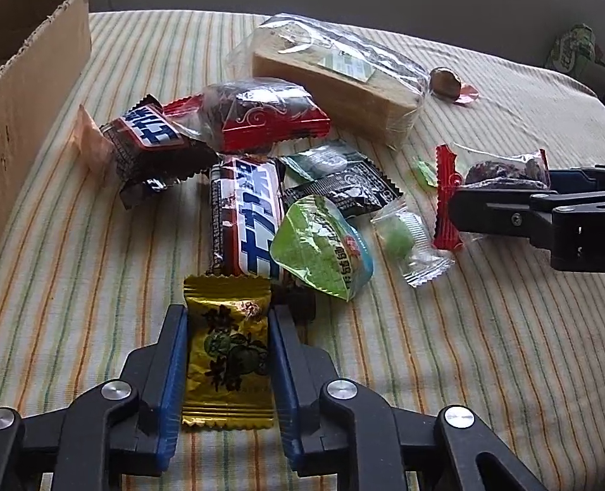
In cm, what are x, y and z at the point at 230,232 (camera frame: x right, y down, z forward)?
(-2.4, -0.4, 12.8)

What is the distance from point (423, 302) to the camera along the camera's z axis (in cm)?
15.1

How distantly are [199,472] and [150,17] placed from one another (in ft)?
1.128

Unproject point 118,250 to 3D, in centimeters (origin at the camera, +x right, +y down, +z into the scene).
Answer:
(-6.9, 0.2, 13.6)

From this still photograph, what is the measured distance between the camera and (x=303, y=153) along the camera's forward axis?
0.192 m

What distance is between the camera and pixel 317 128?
17.3cm

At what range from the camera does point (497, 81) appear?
1.105ft

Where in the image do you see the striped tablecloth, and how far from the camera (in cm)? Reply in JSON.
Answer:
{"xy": [520, 366], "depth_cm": 14.1}

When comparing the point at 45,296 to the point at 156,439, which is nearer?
the point at 156,439

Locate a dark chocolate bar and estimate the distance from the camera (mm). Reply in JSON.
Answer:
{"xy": [245, 220], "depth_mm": 133}

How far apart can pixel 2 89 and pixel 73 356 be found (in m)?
0.098

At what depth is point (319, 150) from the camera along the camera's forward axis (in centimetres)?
19.4

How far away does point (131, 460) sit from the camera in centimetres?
6.2

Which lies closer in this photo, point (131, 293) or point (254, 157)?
point (131, 293)

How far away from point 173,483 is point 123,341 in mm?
49

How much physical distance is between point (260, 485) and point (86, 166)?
0.154 metres

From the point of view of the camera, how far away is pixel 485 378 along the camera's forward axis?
0.134 metres

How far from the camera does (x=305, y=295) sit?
0.416 feet

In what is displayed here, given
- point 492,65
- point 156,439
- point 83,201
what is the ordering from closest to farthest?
1. point 156,439
2. point 83,201
3. point 492,65
